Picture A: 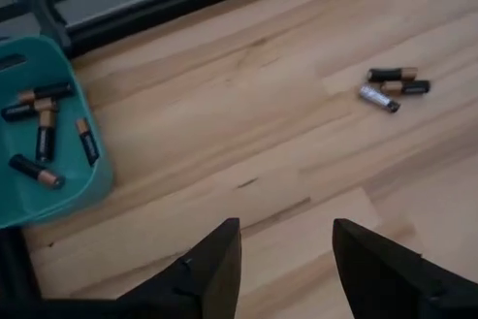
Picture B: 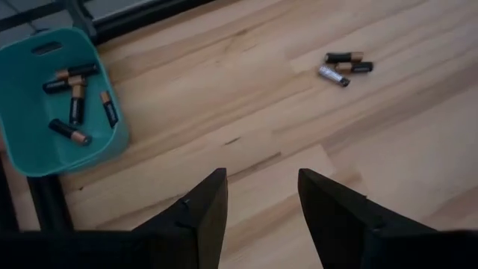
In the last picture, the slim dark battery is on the left.
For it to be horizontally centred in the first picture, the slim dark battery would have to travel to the right.
